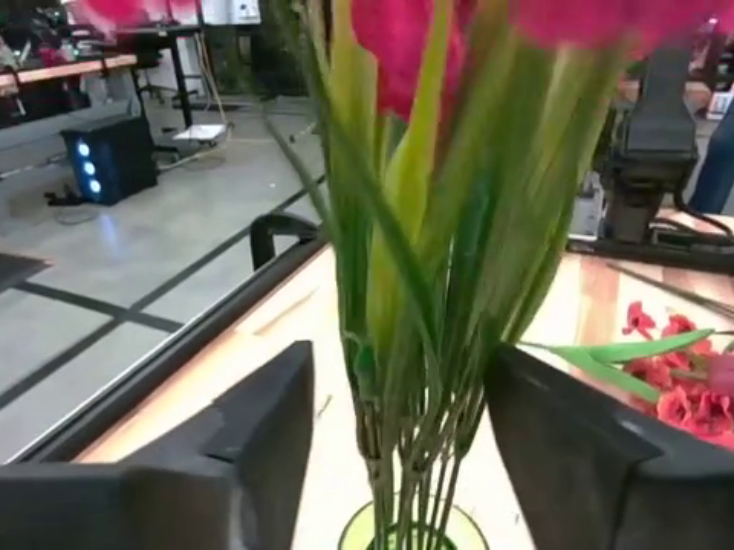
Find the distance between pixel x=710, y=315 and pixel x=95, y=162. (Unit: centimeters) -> 328 centimeters.
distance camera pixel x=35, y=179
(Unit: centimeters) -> 296 centimeters.
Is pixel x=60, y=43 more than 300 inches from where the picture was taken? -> Nope.
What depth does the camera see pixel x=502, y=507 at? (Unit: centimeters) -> 32 centimeters.
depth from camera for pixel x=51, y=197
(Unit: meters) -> 3.22 meters.
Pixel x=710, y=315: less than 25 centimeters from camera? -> Nope.
